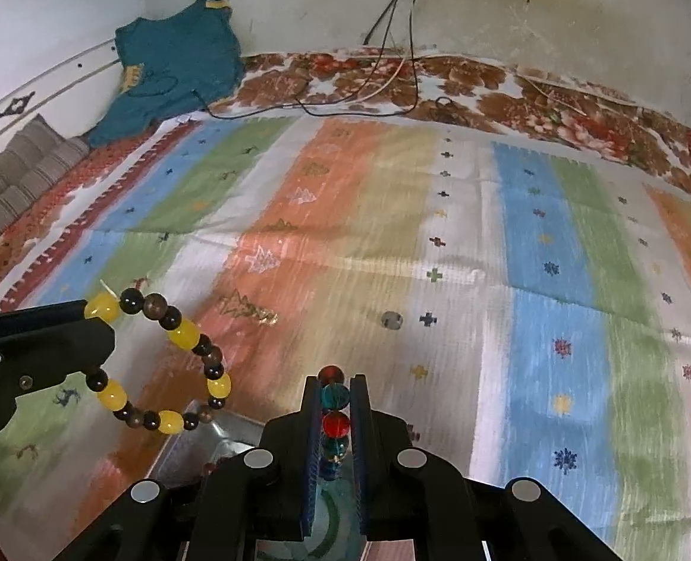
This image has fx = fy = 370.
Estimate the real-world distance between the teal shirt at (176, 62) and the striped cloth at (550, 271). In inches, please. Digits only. 40.0
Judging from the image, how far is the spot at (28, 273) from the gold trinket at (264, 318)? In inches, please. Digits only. 16.4
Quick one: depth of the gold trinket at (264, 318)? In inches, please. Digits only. 13.7
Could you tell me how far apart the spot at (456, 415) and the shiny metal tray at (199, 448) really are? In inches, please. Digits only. 7.8
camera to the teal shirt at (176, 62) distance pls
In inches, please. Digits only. 31.7
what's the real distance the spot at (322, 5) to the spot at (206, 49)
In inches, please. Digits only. 13.8
